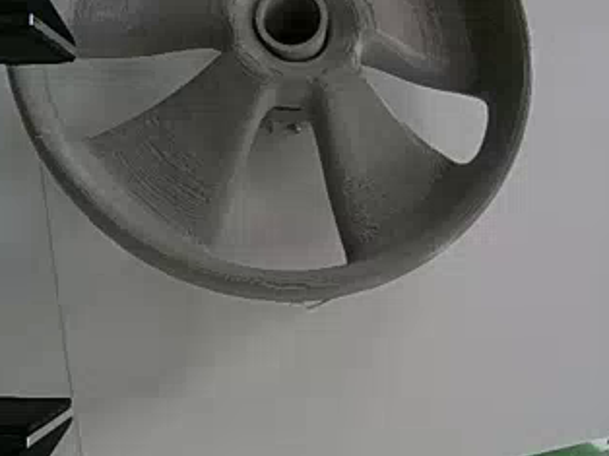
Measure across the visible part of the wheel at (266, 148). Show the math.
Actual size ~ 24.3 cm
Edge pixels: (37, 148), (516, 148)
Apparent size = 516 - 37 = 479 px
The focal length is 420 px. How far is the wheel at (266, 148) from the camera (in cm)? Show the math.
Distance from the camera = focal length * actual size / apparent size = 420 * 24.3 / 479 = 21.3 cm
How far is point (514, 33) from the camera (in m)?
0.243
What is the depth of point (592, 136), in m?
0.331
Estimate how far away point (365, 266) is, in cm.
20.9
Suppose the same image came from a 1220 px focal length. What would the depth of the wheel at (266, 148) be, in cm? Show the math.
Distance from the camera = focal length * actual size / apparent size = 1220 * 24.3 / 479 = 61.9 cm
